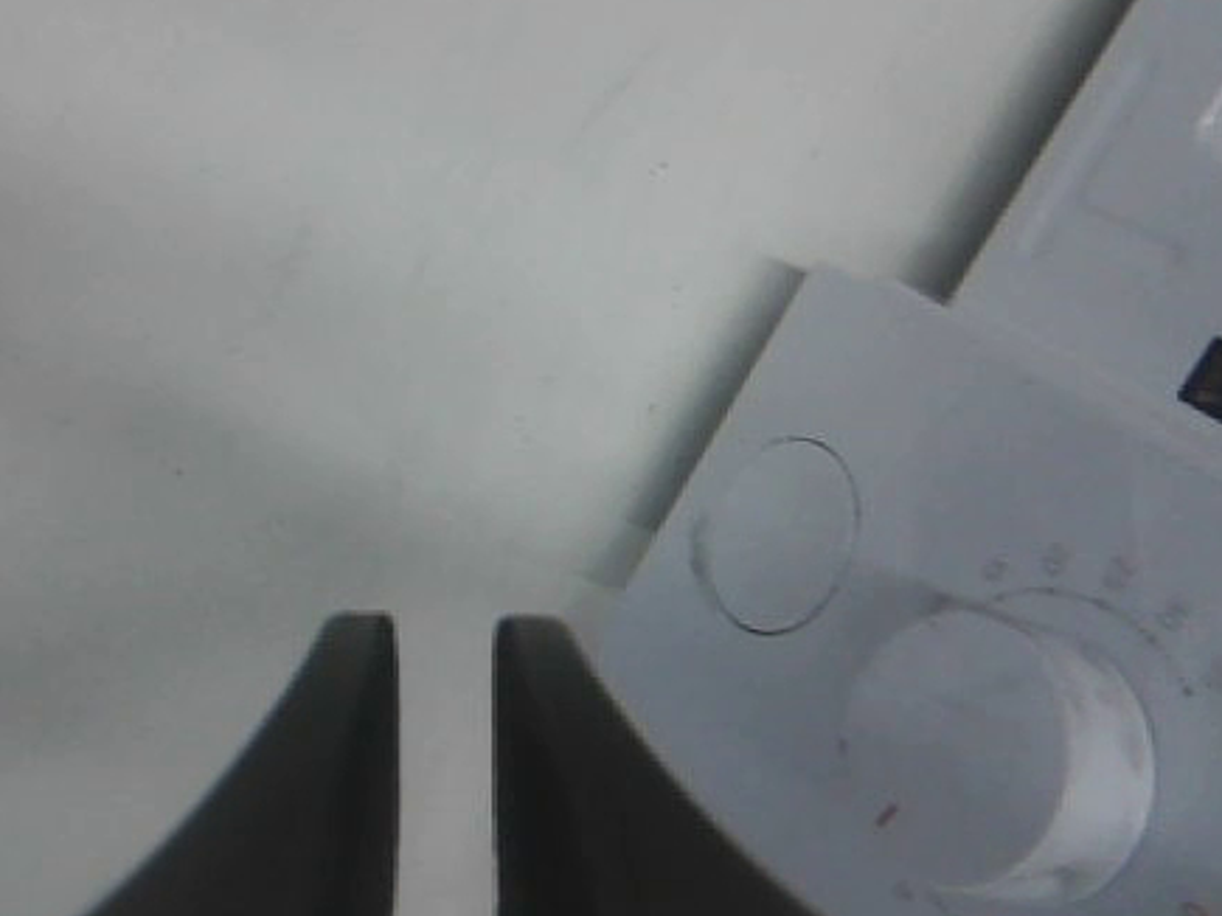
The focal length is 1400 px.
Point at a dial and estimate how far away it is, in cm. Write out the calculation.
Position in the image: (993, 760)
Endpoints: (965, 894), (1031, 629)
Size in pixels = sqrt((1031 - 965)^2 + (894 - 629)^2) = 273 px
Physical size ≈ 3.4 cm
Depth = focal length * physical size / size in pixels = 1400 * 3.4 / 273 = 17.4 cm
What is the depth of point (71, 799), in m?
0.28
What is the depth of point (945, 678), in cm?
19.1
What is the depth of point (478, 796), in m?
0.31
